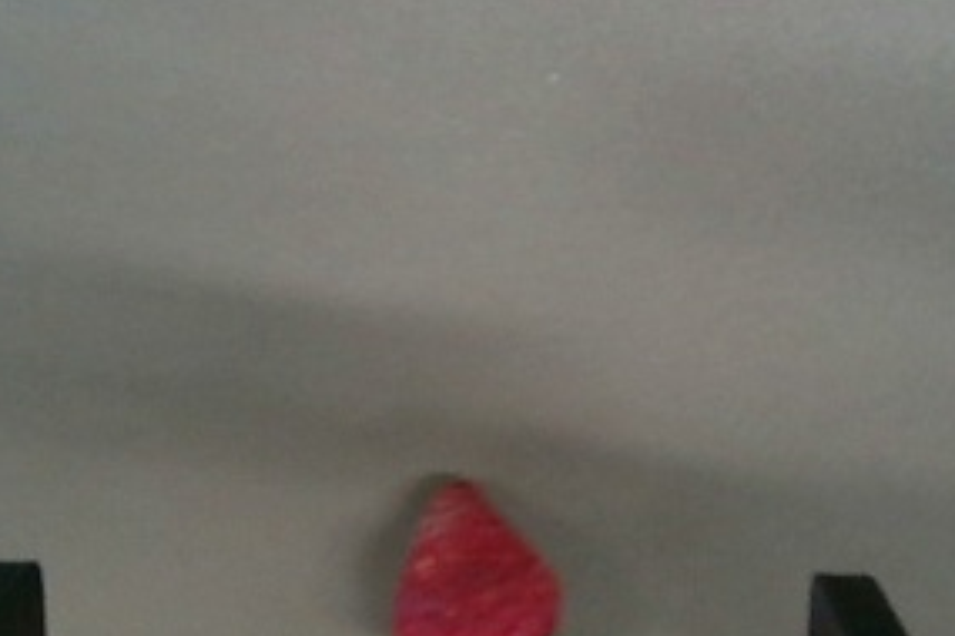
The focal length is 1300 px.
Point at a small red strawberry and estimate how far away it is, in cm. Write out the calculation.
Location: (474, 587)
Opposite edges: (396, 573), (563, 620)
Size in pixels = √((563 − 396)² + (620 − 573)²) = 173 px
Actual size ≈ 3.1 cm
Distance from the camera = focal length × actual size / size in pixels = 1300 × 3.1 / 173 = 23.3 cm
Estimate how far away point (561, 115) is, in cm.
23.3
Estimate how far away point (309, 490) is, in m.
0.25
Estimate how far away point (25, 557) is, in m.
0.25
